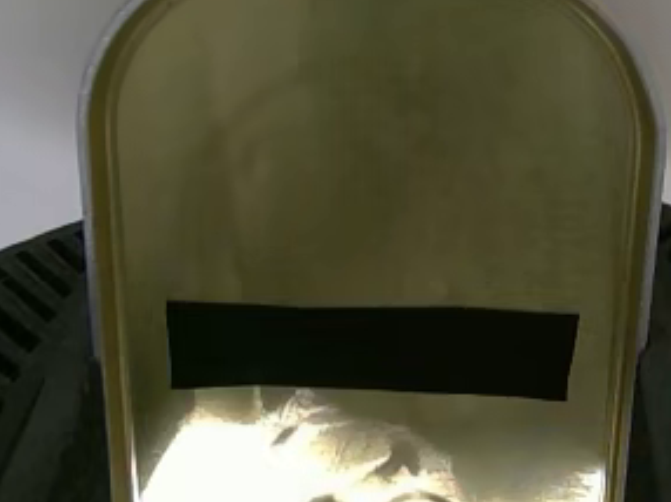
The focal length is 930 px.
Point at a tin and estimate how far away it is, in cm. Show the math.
Location: (378, 123)
Edge pixels: (97, 342), (644, 342)
Size in pixels = 644 − 97 = 547 px
Physical size ≈ 5.4 cm
Distance = focal length × physical size ÷ size in pixels = 930 × 5.4 ÷ 547 = 9.2 cm
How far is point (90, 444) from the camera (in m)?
0.085
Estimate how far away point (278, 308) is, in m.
0.090
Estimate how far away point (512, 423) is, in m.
0.094
